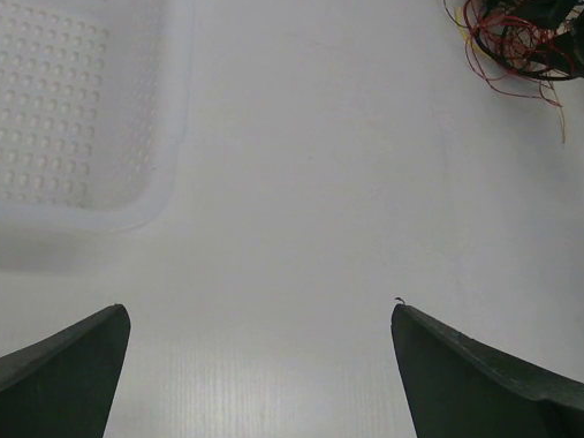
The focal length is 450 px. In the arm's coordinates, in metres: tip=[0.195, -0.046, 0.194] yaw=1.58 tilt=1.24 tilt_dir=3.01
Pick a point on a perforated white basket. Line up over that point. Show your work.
Perforated white basket: at (42, 89)
Where the gripper would land: (145, 375)
Error right in the picture ≈ -0.095 m
Error up in the picture ≈ 0.214 m
Picture right, in the arm's axes = (cos(yaw), sin(yaw)) = (cos(1.58), sin(1.58)) = (-0.009, 1.000)
Picture up, in the arm's axes = (-sin(yaw), cos(yaw)) = (-1.000, -0.009)
Move = error right × picture right + error up × picture up = -0.095 × (-0.009, 1.000) + 0.214 × (-1.000, -0.009) = (-0.213, -0.097) m
Goal = tip + move = (0.195, -0.046) + (-0.213, -0.097) = (-0.018, -0.143) m
Length of the move = √((-0.213)² + (-0.097)²) = 0.234 m
Lined up before the move (within 0.02 m)? 0.234 ≥ 0.02, so no
